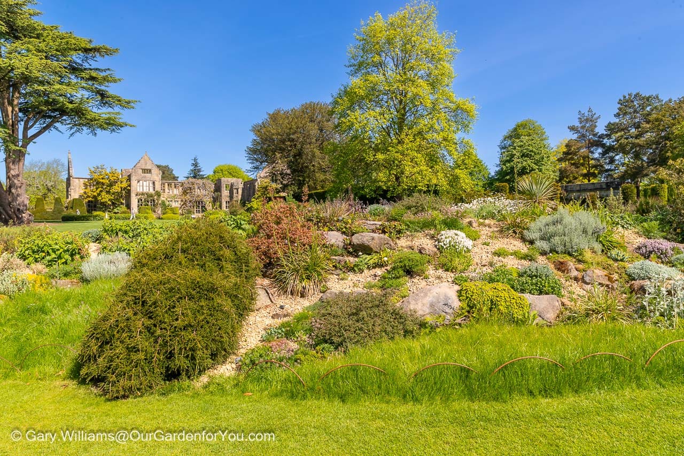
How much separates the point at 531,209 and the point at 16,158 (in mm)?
25649

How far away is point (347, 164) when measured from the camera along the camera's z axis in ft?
53.1

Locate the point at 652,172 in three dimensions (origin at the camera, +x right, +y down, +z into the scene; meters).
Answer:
(23.17, -4.14, 25.77)

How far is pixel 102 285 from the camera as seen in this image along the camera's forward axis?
6441 mm

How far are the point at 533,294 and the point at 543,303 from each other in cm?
53

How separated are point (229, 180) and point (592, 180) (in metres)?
37.6

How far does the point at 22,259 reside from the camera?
798 cm

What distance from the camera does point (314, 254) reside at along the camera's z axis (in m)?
6.29

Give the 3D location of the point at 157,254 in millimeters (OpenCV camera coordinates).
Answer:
(-2545, 368, 4762)

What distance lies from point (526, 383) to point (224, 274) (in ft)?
12.1

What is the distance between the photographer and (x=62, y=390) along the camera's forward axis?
3.87m

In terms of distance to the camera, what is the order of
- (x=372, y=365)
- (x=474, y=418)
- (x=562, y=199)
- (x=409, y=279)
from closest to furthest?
(x=474, y=418) → (x=372, y=365) → (x=409, y=279) → (x=562, y=199)

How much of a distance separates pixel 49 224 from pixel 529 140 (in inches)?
1357

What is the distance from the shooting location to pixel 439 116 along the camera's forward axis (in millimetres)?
14680

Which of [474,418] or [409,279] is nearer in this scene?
[474,418]

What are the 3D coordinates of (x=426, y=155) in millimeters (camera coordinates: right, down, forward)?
(3631, -3093, 14812)

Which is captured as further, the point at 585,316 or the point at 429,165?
the point at 429,165

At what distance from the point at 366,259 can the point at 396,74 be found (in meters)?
11.1

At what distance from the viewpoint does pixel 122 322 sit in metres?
3.64

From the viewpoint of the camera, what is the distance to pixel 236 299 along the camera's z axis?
4516mm

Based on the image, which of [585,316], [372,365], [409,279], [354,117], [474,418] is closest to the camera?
[474,418]

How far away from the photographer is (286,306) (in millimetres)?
5707

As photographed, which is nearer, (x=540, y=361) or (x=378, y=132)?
(x=540, y=361)
